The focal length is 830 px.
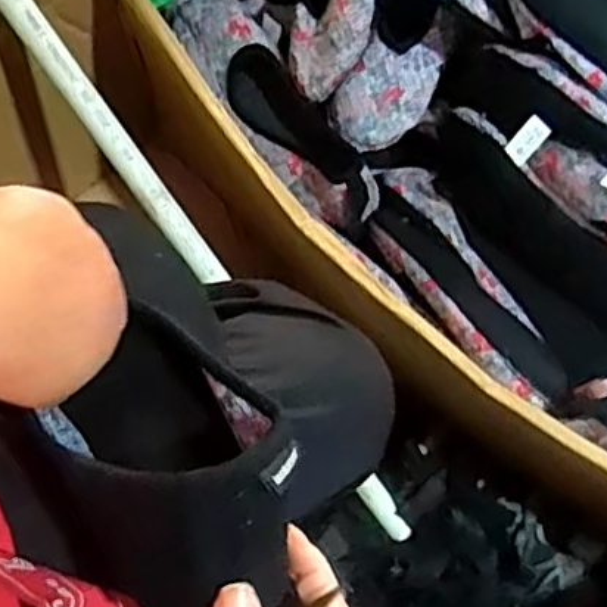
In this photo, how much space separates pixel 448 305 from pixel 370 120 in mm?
191

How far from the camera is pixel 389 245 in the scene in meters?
0.792

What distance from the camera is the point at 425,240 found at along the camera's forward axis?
815mm

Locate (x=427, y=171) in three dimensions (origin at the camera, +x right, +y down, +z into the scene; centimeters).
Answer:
(11.7, -12.3, 83.5)

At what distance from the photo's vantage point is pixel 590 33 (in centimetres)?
70.9

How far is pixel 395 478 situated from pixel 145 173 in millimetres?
363

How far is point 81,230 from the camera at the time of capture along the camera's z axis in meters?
0.367

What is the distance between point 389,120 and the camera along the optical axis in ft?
2.600

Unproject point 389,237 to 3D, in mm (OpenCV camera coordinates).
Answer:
(78, -58, 798)

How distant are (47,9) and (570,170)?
451 mm

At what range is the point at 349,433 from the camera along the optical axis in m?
0.485

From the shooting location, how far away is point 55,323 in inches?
13.53

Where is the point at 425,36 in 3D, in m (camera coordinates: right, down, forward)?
(0.105, -0.233, 0.787)

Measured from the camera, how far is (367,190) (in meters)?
0.782

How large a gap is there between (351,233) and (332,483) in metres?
0.346

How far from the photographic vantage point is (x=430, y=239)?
813 mm

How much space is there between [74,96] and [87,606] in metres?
0.428

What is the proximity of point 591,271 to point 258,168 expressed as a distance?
33.2 cm
